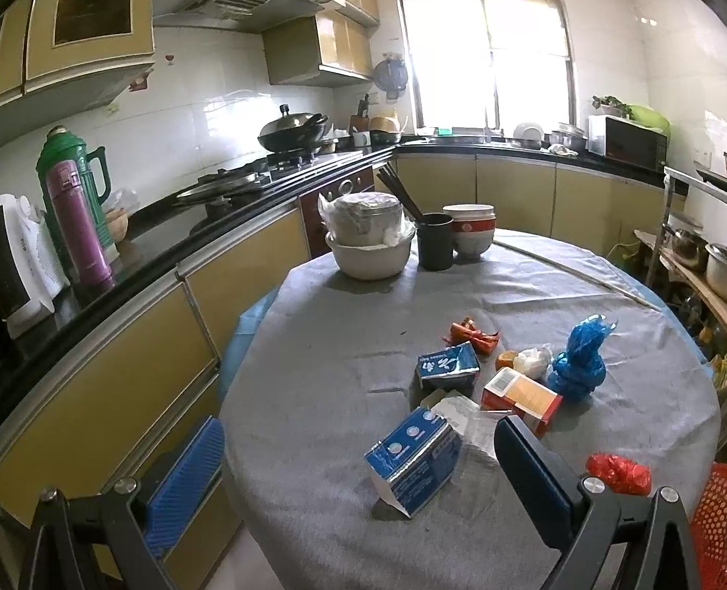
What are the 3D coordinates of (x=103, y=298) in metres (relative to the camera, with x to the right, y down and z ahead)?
(-0.399, -0.006, 0.368)

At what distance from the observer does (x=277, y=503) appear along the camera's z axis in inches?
10.24

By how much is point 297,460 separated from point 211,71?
59.94 inches

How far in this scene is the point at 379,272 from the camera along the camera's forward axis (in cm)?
61.7

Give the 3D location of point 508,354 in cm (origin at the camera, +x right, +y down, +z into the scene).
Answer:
(17.9, 7.0, 35.6)

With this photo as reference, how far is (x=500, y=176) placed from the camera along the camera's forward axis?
1463mm

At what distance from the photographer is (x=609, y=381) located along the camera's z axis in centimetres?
33.3

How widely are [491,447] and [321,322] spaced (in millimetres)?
339

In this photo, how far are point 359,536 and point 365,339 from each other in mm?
291

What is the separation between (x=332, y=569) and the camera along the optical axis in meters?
0.199

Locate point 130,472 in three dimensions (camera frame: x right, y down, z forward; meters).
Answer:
(-0.430, 0.313, 0.395)

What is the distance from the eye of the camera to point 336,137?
5.713 feet

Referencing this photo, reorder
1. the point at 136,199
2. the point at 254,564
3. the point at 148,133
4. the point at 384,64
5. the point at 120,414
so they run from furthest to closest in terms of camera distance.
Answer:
the point at 384,64, the point at 148,133, the point at 136,199, the point at 254,564, the point at 120,414

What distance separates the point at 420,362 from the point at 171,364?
1.496 ft

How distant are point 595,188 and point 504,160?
0.518 meters

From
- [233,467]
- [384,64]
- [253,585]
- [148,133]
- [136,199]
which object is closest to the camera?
[233,467]

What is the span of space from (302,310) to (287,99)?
1.591m

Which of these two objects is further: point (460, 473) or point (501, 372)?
point (501, 372)

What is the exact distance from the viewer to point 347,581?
18.7cm

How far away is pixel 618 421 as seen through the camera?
277 millimetres

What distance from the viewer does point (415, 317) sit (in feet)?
1.686

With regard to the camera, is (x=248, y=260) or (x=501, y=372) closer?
(x=501, y=372)

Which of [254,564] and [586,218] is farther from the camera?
[586,218]
